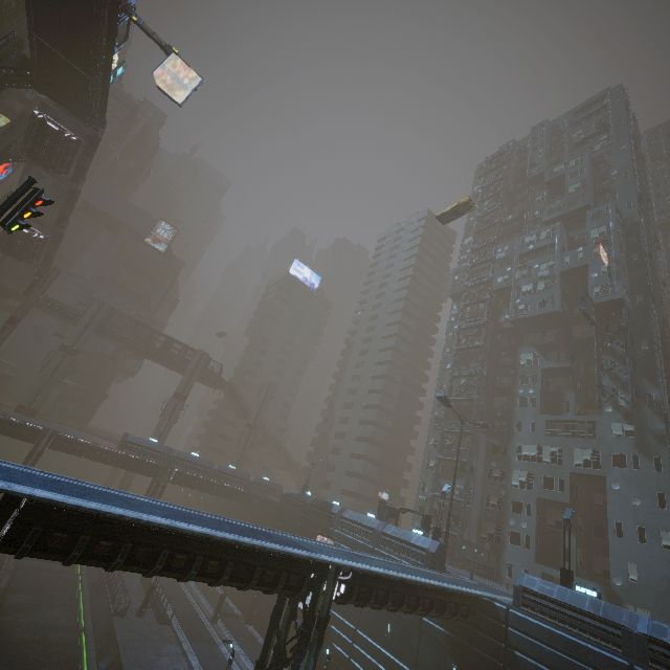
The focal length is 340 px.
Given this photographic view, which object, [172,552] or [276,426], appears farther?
[276,426]

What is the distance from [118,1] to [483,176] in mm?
62570

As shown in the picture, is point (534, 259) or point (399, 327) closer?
point (534, 259)

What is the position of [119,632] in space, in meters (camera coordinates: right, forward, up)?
(-17.69, 27.55, -24.49)

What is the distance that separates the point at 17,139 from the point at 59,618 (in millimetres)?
45584

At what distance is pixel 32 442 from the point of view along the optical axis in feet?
119

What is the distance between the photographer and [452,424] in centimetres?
4812

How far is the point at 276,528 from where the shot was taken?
41.8 meters

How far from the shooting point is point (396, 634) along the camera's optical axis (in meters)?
25.4

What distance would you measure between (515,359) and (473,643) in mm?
32324

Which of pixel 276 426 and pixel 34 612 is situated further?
pixel 276 426

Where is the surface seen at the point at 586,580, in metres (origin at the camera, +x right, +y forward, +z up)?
(22.04, 29.33, -21.49)

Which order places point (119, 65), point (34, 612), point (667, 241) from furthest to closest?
point (667, 241) → point (119, 65) → point (34, 612)

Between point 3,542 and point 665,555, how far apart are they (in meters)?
41.5

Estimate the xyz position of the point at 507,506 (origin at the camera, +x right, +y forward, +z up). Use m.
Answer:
(18.94, 36.84, -18.82)

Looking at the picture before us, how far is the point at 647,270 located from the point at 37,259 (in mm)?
73452

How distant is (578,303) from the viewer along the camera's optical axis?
138 feet

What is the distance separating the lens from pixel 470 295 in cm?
5769

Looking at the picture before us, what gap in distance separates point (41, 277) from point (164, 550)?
4713cm

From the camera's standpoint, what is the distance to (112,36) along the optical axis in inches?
969

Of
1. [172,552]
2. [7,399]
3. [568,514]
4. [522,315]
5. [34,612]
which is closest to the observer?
[172,552]

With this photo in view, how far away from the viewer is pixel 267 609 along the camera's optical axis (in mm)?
36469

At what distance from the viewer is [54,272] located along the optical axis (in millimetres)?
43844
